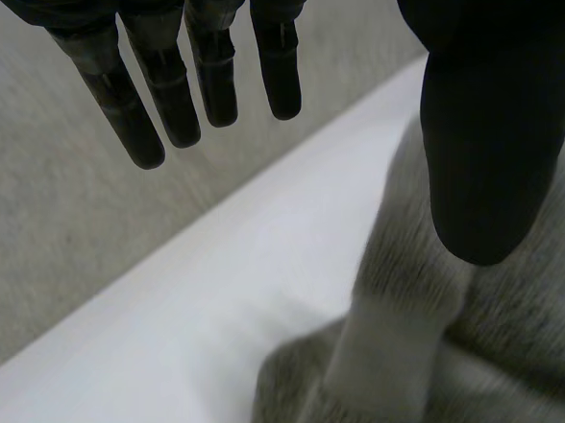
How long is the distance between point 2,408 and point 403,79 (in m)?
0.871

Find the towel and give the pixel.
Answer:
(472,351)

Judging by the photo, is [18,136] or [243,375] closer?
[243,375]

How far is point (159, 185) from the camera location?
65.3 cm

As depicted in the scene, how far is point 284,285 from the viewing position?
340mm

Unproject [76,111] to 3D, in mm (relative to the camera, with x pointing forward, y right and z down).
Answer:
(581, -319, -154)

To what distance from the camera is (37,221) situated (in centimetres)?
56.8

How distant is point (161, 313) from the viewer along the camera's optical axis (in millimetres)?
418

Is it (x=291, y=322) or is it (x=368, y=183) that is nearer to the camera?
(x=291, y=322)

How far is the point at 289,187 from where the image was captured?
1.851 feet

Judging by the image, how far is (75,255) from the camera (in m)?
0.597

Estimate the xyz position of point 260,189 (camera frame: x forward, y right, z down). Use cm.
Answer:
(64.1, -3.7, -3.7)

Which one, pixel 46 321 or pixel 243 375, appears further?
pixel 46 321

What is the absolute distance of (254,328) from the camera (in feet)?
1.008

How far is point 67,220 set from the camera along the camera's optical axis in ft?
1.929

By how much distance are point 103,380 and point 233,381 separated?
17.1cm

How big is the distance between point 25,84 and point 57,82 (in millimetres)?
41

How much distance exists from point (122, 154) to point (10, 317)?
11.81 inches
